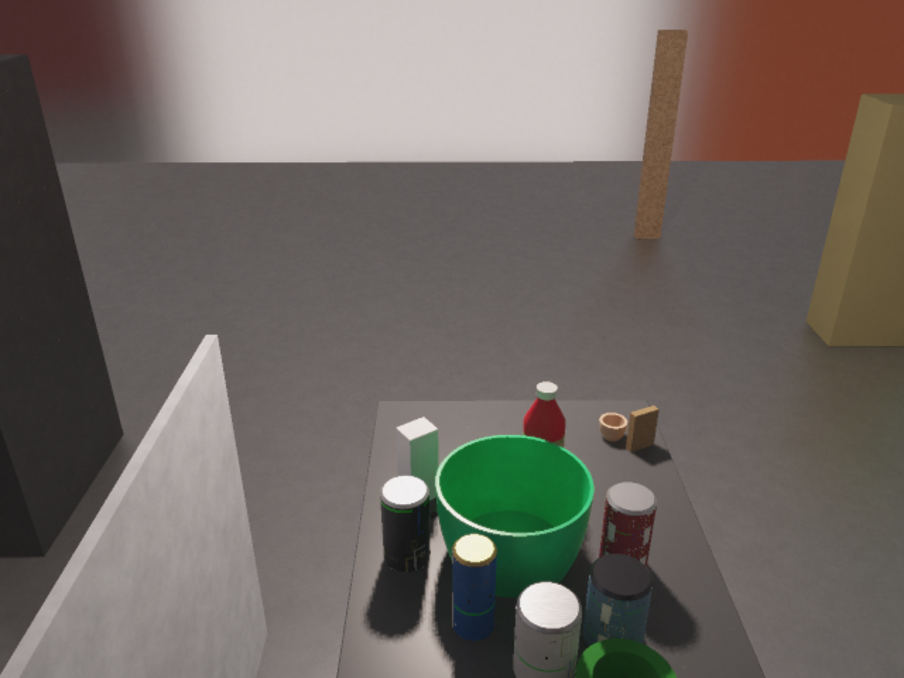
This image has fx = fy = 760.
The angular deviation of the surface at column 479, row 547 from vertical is 90°.
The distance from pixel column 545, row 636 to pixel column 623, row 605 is 105mm.
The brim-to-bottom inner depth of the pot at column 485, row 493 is 124mm.
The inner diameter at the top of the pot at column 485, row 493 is 203mm.
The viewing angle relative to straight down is 62°.
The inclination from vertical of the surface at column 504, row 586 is 16°.
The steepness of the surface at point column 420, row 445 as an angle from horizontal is 89°.
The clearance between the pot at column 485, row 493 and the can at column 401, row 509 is 9mm.
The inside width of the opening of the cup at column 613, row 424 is 38mm.
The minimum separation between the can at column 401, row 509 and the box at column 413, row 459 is 70mm.
